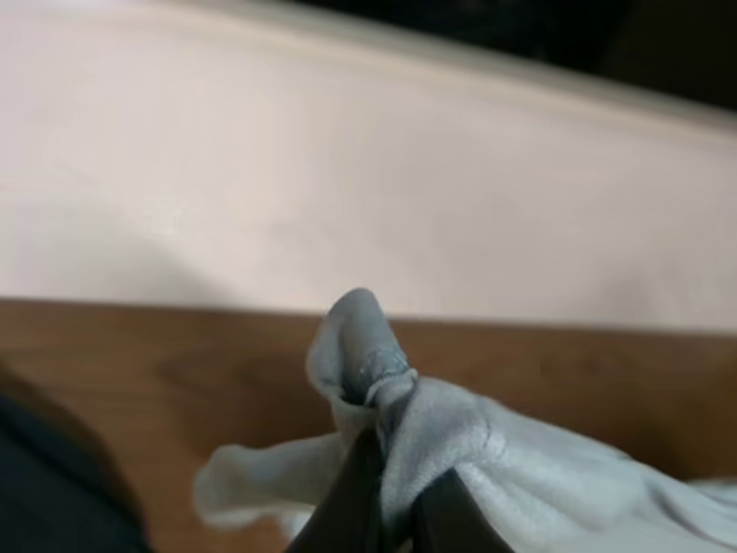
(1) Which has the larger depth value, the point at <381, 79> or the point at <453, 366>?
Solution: The point at <453, 366>
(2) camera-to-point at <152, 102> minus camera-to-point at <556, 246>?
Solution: -22.1cm
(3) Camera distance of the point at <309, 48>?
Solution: 45.7cm
